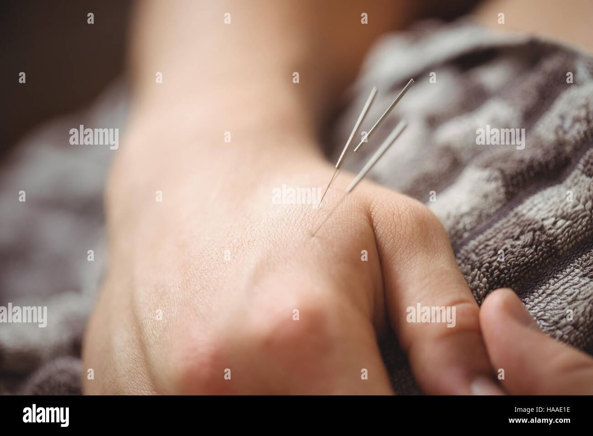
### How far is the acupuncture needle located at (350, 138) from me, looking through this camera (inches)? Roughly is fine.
6 inches

